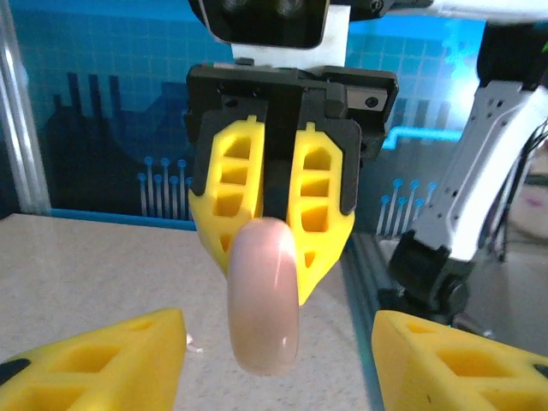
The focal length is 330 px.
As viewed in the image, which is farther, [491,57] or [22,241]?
[22,241]

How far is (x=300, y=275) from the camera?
118mm

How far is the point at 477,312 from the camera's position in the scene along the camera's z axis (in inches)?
20.77

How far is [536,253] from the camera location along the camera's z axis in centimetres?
72.8

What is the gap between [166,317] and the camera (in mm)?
84

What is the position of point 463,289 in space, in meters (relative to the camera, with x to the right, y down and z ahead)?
(0.219, 0.098, 0.382)

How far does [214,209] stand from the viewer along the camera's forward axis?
0.408 ft

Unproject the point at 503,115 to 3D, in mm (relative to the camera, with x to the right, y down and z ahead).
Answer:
(237, -93, 341)

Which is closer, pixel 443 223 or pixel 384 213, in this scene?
pixel 443 223

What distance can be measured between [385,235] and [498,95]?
17.24 inches

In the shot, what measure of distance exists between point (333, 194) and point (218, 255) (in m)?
0.05

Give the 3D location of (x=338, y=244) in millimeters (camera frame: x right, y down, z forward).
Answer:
(23, 14, 121)

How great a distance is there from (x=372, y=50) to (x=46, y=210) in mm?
790

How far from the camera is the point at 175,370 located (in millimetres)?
86

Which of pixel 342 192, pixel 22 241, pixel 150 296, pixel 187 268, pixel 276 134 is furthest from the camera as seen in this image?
pixel 22 241

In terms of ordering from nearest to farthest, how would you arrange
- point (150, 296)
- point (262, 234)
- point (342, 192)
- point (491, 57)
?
point (262, 234)
point (342, 192)
point (491, 57)
point (150, 296)

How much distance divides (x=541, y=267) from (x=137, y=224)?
34.31 inches

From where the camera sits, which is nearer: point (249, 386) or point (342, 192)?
point (342, 192)

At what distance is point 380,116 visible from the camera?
0.535 feet

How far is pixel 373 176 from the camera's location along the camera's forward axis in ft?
2.29

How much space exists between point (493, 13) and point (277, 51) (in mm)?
245

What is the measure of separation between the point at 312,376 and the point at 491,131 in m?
0.34

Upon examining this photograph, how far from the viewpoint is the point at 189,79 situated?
0.14m
